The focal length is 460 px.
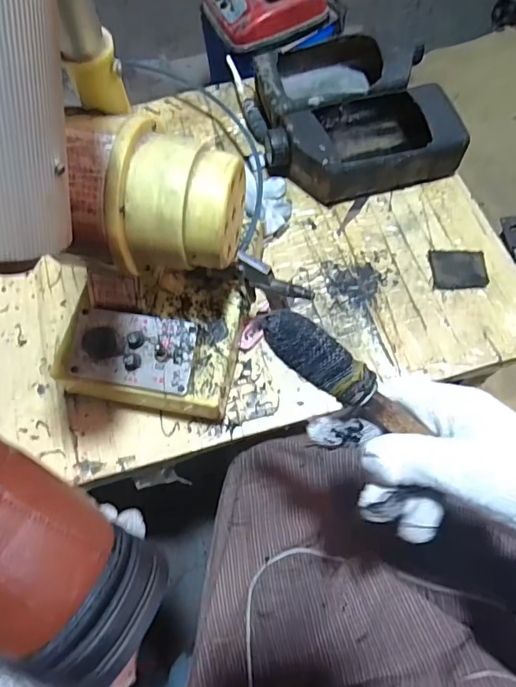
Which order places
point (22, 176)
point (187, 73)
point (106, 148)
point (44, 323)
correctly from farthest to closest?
point (187, 73) → point (44, 323) → point (106, 148) → point (22, 176)

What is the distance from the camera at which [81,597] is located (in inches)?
8.57

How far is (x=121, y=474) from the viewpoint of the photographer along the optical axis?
0.45 m

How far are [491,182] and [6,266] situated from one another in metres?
1.32

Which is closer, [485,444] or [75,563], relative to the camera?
[75,563]

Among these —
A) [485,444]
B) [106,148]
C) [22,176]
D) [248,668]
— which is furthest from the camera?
[248,668]

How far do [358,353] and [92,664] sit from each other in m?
0.36

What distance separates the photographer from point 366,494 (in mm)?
275

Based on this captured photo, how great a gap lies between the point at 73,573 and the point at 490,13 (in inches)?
72.70

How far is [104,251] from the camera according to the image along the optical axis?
35.0cm

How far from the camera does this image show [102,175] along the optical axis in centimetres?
32.0

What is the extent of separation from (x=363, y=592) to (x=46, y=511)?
30.6 cm

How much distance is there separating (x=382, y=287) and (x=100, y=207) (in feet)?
1.06

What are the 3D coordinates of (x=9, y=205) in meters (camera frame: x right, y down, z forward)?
(-0.113, -0.063, 0.208)

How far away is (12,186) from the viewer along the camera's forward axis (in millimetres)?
205

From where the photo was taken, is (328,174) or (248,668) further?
(328,174)

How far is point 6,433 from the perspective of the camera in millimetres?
469

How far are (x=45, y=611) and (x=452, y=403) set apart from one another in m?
0.24

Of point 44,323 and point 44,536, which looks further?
point 44,323

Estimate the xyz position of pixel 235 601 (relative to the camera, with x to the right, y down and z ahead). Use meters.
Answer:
(-0.020, 0.236, 0.417)

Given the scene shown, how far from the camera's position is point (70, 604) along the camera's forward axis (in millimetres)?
215

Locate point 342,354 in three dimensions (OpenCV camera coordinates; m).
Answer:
(0.047, 0.006, 0.253)

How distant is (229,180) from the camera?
335mm
